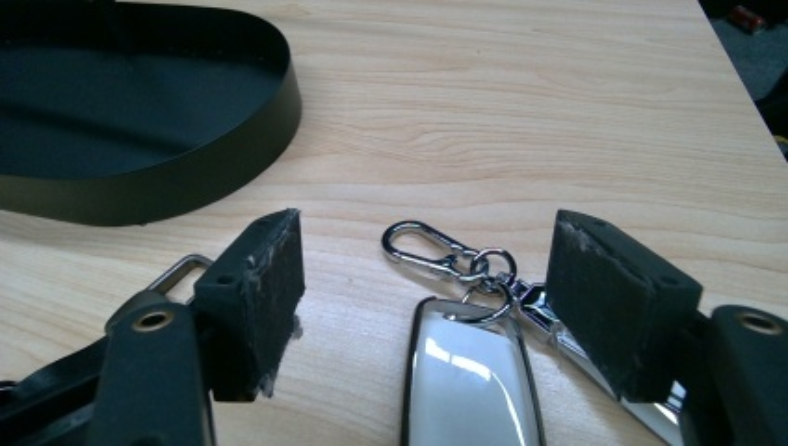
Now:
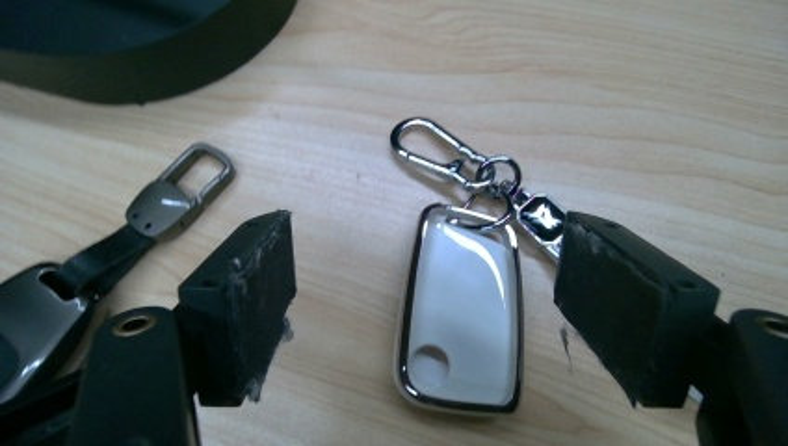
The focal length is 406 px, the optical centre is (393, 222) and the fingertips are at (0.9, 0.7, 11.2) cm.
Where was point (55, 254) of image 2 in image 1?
[19, 374]
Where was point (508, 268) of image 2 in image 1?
[515, 362]
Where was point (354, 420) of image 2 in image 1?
out of view
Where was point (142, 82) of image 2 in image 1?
[145, 201]
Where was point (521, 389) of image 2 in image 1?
out of view
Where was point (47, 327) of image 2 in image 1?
out of view
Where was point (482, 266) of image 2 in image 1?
[486, 361]
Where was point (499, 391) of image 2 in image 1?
out of view
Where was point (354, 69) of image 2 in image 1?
[345, 184]
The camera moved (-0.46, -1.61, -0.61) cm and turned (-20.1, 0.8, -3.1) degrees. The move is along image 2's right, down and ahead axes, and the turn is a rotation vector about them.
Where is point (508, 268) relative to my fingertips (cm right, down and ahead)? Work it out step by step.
Match in image 1: (515, 362)
Lens distortion: small
Without the rotation = (515, 362) rotated by (20.1, -0.8, 3.1) degrees = (499, 220)
Disparity in y = 220 - 268 = -48 px
Pixels from centre = 220 - 222 = -2 px
Depth = (focal length × move down - pixels from centre × move ahead) / disparity = (406 × (-1.61) - (-2) × (-0.61)) / (-48) = (-653.66 - 1.22) / (-48) = -654.88 / (-48) = 13.6 cm
Right of the camera = (x - centre x) × depth / focal length = (508 - 393) × 13.6 / 406 = 3.9 cm
Down from the camera = (y - centre y) × depth / focal length = (268 - 222) × 13.6 / 406 = 1.5 cm
Offset = (right, down, depth) - fingertips = (3.9, 1.5, 13.6) - (0.9, 0.7, 11.2) = (3.0, 0.8, 2.4) cm
Would the fingertips close on that exact spot? no
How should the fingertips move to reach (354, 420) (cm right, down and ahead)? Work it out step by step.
Match in image 1: out of view, so can't triangulate
Estimated depth ≈ 13.2 cm
Right of the camera = (x - centre x) × depth / focal length = (354 - 393) × 13.2 / 406 = -1.3 cm
Down from the camera = (y - centre y) × depth / focal length = (420 - 222) × 13.2 / 406 = 6.4 cm
Offset = (right, down, depth) - fingertips = (-1.3, 6.4, 13.2) - (0.9, 0.7, 11.2) = (-2.2, 5.7, 2.0) cm
Would the fingertips close on that exact spot? no
